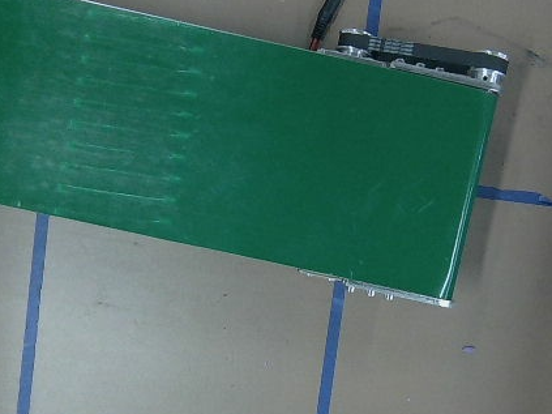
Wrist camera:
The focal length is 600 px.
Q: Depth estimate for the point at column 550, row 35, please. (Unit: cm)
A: Roughly 48.1 cm from the viewpoint.
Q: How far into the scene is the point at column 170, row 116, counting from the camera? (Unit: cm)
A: Its depth is about 43.1 cm.
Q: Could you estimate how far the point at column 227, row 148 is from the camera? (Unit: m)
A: Approximately 0.428 m.
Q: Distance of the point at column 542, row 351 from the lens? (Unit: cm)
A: The camera is 48.5 cm from the point at column 542, row 351.
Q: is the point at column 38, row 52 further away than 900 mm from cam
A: Nope.
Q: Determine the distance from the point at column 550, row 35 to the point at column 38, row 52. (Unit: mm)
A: They're about 389 mm apart.
